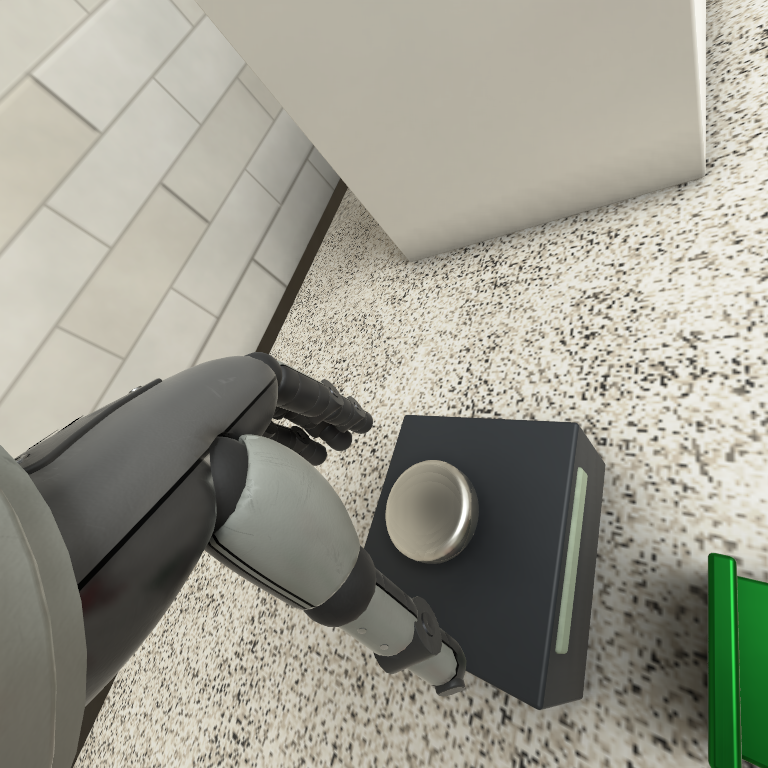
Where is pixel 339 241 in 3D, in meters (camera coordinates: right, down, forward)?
(-0.071, -0.226, 0.609)

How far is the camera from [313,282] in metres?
0.60

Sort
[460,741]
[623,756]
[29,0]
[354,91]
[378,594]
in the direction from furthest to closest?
[29,0] → [354,91] → [460,741] → [623,756] → [378,594]

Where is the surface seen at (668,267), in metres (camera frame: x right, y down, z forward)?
(0.194, -0.079, 0.262)

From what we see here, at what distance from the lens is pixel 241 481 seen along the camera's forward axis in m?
0.07

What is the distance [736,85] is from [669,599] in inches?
14.92

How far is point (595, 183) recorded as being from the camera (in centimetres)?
30.5

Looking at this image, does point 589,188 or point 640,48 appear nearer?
point 640,48

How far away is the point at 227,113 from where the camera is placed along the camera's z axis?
21.77 inches

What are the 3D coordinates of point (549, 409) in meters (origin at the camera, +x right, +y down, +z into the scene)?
(0.114, 0.018, 0.266)

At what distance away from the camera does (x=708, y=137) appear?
0.29 meters

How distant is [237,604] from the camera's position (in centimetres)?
36.2

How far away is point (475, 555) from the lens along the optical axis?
0.616 feet

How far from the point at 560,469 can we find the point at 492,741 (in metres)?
0.15

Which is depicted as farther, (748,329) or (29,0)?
(29,0)

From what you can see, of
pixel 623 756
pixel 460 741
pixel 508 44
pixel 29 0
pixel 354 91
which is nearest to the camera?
pixel 623 756

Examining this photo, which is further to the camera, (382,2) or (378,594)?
(382,2)

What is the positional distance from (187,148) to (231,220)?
0.321 ft

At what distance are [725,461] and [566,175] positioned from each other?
235 millimetres

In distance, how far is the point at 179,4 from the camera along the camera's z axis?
507 mm

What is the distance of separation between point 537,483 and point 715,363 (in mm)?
133

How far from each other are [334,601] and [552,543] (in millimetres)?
124

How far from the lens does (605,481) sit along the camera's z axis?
0.22m
